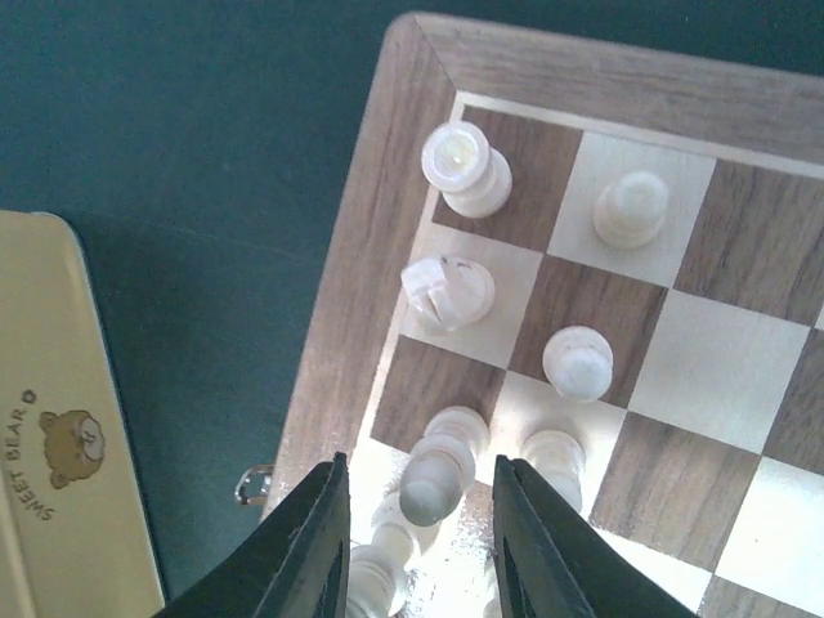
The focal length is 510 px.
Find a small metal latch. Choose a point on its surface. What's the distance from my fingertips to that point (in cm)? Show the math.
Where the fingertips would meet: at (421, 485), depth ≈ 9.6 cm
Small metal latch: at (259, 470), depth ≈ 15.9 cm
Forward = object depth - fingertip depth = 15.9 - 9.6 = 6.3 cm
Right of the fingertips ≈ -4.9 cm
Down from the fingertips ≈ 1.7 cm
Total distance = √(forward² + right² + down²) = √(6.3² + (-4.9)² + 1.7²) = 8.2 cm
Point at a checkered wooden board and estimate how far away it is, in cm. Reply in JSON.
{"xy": [702, 440], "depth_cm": 11.6}
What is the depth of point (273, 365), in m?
0.174
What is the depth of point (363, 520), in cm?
14.1
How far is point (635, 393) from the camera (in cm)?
12.0
